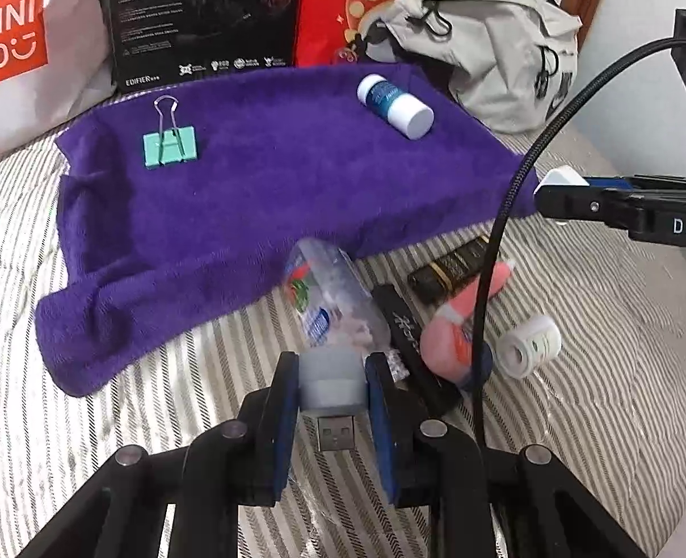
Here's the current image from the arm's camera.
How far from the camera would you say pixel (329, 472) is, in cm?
14.2
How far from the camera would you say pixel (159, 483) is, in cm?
6.1
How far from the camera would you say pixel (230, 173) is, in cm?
23.7
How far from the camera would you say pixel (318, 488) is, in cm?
13.7
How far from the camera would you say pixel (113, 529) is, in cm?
4.0
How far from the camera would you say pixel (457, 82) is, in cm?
34.3
